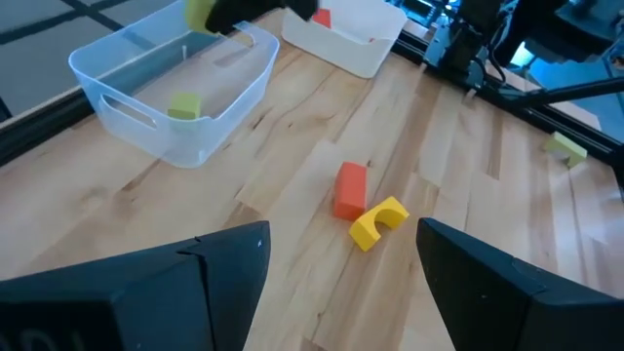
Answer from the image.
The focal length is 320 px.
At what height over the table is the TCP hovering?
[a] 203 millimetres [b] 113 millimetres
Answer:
[a]
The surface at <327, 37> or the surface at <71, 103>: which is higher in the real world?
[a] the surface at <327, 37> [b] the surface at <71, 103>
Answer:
[a]
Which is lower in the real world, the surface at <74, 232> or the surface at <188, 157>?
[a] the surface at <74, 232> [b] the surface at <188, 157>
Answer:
[a]
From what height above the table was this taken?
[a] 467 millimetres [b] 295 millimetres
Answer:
[b]
